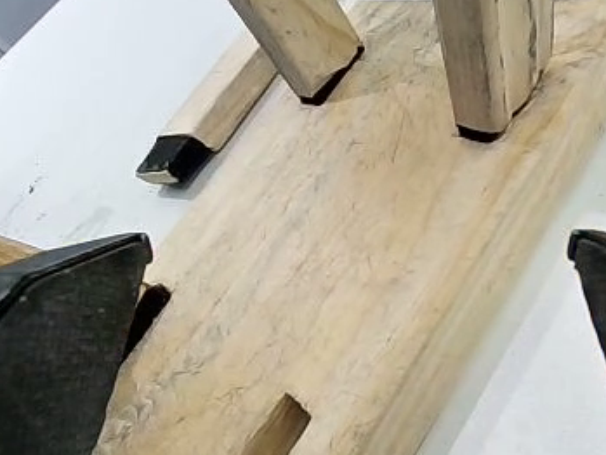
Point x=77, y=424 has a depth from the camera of 8.1 cm.
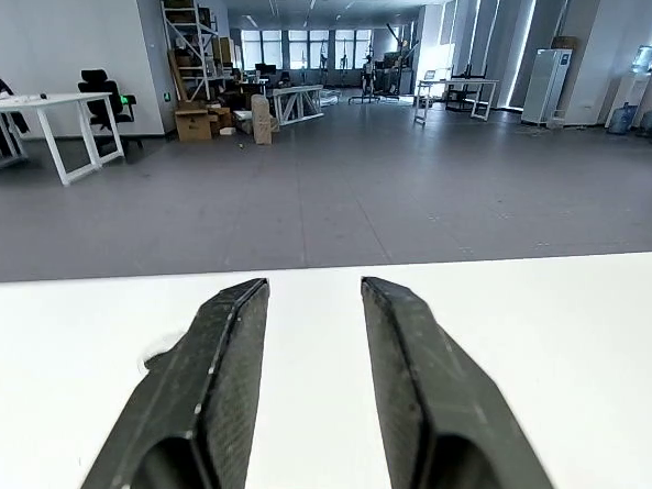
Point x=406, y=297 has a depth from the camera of 7.4 cm.
